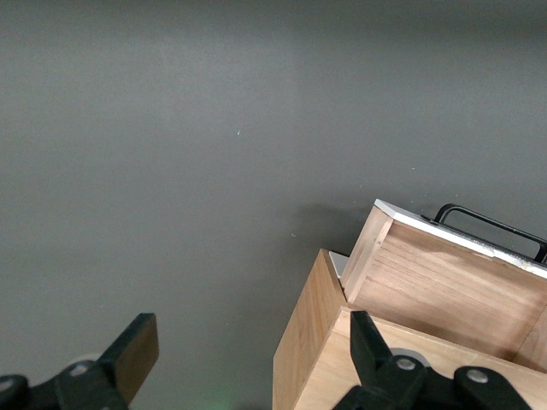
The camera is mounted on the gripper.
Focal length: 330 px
To line up with the black handle, the gripper must shift right.
Along the gripper's pointing direction, the black handle lies ahead of the fingertips by 27.7 cm.
